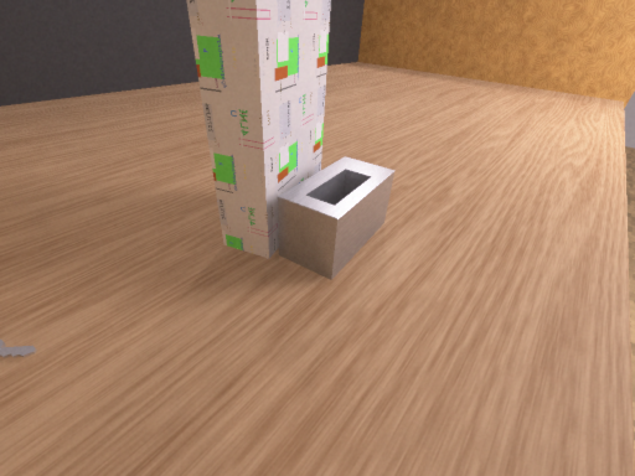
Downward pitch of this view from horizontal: 36°
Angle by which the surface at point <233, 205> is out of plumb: 0°
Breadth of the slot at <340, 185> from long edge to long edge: 0.03 m
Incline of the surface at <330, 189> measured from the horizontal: 90°
